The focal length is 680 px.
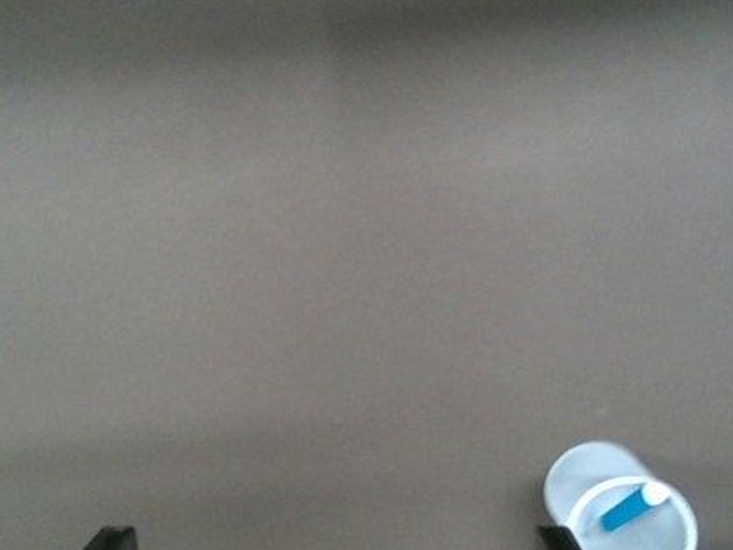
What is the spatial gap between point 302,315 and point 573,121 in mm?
265

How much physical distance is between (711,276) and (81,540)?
0.585 metres

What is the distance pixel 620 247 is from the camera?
0.537 metres

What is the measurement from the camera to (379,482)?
568mm

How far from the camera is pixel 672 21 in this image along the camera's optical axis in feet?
1.709

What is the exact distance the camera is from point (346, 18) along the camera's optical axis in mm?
540

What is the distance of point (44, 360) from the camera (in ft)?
1.913

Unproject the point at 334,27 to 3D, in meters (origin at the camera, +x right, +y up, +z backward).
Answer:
(-0.025, 0.194, -0.541)

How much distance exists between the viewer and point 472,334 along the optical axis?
1.809 feet

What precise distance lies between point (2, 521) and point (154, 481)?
0.152 metres

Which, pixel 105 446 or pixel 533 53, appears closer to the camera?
pixel 533 53

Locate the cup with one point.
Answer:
(623, 524)

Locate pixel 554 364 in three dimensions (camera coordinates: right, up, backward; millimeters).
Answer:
(153, -73, -548)

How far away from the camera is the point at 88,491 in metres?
0.590

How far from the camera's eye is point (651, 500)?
0.436 m

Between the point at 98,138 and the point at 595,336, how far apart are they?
0.438m

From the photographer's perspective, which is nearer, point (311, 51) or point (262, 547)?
point (311, 51)
